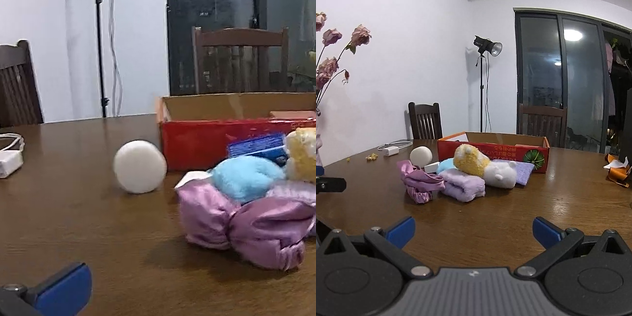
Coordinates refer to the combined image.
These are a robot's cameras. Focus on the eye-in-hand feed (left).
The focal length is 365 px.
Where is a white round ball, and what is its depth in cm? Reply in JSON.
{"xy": [140, 167], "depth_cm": 41.9}
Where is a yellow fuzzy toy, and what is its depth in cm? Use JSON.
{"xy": [314, 155], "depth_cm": 33.5}
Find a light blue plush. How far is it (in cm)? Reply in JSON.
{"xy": [249, 180], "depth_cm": 38.4}
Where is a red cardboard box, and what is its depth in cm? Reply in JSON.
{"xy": [210, 139], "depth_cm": 48.5}
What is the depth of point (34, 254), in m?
0.310
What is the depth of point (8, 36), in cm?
104.1
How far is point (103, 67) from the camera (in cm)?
194.1
